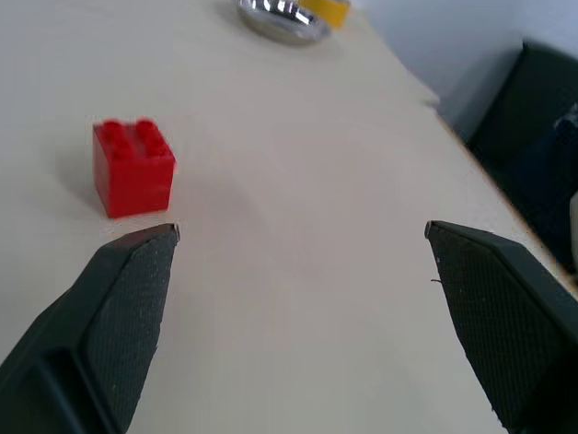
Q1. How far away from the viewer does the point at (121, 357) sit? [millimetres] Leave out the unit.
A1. 67

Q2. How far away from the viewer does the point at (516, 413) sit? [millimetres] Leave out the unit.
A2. 67

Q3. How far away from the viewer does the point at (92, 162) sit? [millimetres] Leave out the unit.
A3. 207

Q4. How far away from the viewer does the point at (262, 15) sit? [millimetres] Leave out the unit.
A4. 461

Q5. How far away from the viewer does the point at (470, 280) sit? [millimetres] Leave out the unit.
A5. 81

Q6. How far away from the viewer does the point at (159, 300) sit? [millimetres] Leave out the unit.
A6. 89

